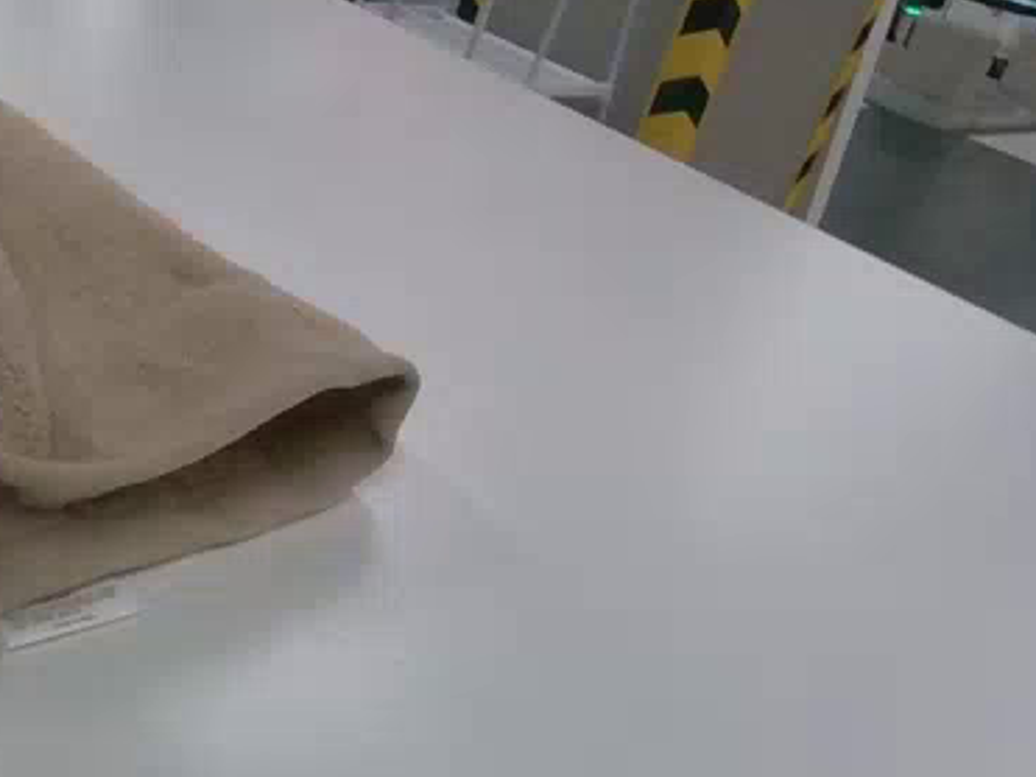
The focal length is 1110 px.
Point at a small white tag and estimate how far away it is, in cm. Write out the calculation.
Location: (101, 602)
Edge pixels: (0, 633), (134, 595)
Size in the image = √((134 − 0)² + (633 − 595)²) = 139 px
Real size ≈ 2.8 cm
Depth = focal length × real size ÷ size in the image = 1110 × 2.8 ÷ 139 = 22.4 cm
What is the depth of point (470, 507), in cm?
29.1
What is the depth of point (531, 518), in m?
0.29
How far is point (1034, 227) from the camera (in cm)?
448.3
